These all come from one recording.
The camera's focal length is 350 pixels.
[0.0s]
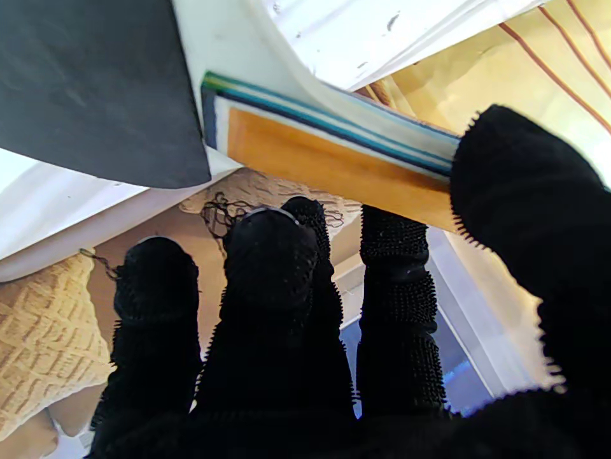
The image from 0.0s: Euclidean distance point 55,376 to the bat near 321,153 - 53.0 centimetres
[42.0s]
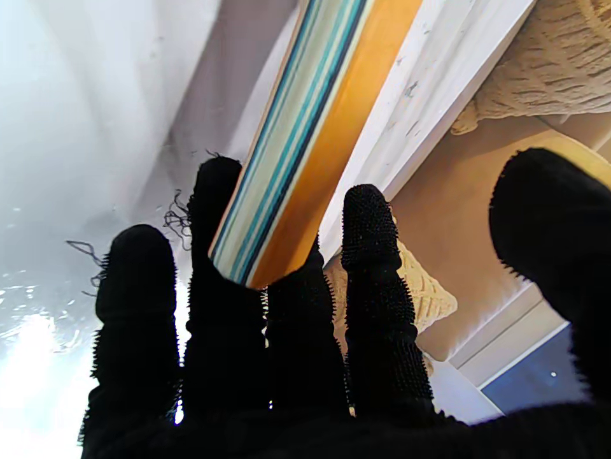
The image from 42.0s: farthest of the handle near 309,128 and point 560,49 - point 560,49
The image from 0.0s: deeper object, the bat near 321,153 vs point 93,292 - point 93,292
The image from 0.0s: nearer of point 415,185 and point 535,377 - point 415,185
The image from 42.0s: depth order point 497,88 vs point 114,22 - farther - point 497,88
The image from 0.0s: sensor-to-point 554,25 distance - 58.8 centimetres
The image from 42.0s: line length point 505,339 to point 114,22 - 52.4 centimetres
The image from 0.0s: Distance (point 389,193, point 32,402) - 55.8 centimetres
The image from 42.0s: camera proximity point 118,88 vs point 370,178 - point 118,88
